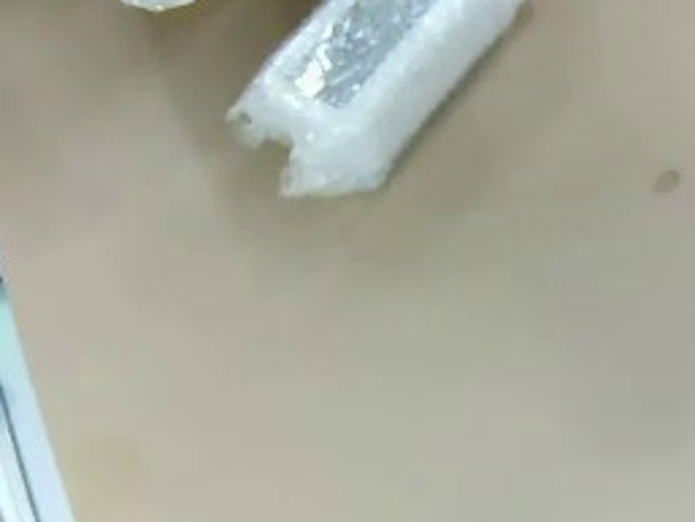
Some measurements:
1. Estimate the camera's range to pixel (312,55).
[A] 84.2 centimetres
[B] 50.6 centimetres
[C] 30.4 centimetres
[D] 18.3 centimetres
[B] 50.6 centimetres
